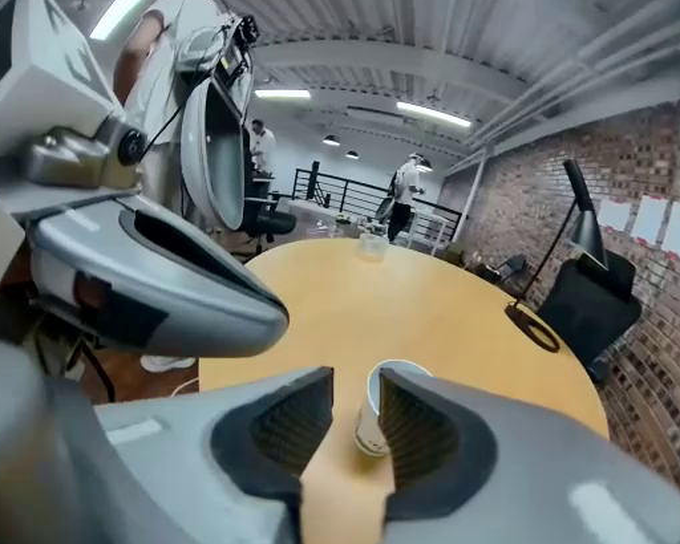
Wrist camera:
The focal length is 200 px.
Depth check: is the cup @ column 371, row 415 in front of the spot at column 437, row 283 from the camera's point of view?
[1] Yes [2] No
[1]

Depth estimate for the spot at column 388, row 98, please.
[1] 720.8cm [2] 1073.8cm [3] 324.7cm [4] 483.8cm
[3]

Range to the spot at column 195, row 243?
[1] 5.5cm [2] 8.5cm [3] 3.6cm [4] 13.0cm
[2]

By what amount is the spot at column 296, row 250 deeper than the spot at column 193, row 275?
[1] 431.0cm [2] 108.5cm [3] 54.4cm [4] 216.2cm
[3]

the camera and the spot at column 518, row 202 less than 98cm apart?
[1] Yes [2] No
[2]

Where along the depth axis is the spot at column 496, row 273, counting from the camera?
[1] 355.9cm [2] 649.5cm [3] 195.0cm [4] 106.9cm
[3]

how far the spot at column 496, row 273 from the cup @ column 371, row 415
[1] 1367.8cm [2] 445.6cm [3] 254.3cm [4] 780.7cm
[3]

